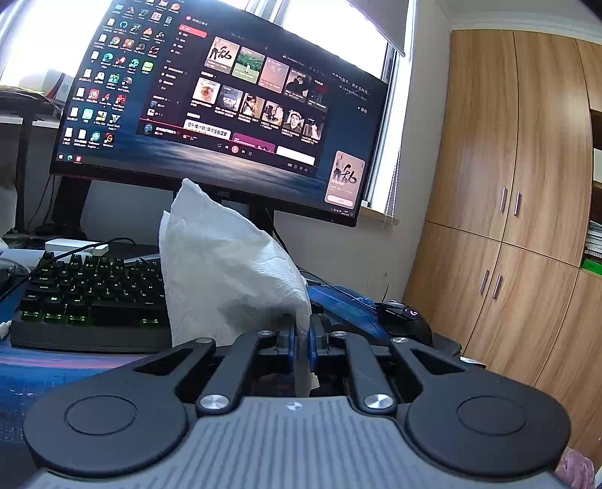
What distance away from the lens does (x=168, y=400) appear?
0.055m

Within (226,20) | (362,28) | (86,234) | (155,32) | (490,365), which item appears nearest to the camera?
(155,32)

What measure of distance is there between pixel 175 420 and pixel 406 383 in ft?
0.207

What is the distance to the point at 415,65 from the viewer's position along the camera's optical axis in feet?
3.301

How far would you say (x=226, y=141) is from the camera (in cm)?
42.4

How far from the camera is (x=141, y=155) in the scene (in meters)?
0.350

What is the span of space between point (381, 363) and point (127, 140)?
0.417 m

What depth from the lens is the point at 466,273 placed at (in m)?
1.129

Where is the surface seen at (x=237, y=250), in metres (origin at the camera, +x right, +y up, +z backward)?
(-0.029, 0.001, -0.134)

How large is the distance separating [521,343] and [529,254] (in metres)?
0.384

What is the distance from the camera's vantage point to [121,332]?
18.9 cm

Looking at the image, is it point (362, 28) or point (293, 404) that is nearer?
point (293, 404)

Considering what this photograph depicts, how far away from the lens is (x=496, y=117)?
3.280 ft

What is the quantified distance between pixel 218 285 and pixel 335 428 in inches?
3.81

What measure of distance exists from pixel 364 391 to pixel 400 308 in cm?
37.7

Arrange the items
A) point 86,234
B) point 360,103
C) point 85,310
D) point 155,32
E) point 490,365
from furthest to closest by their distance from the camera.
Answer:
1. point 490,365
2. point 360,103
3. point 86,234
4. point 155,32
5. point 85,310

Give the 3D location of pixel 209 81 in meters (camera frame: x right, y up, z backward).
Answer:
(-0.142, 0.272, -0.372)

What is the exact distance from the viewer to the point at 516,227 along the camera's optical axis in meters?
0.951

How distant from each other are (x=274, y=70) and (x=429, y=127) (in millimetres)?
1043

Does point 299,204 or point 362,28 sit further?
point 362,28

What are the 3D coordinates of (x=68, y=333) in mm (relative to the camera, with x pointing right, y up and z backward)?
(-180, -64, -158)

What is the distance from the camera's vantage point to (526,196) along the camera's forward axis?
0.910 metres
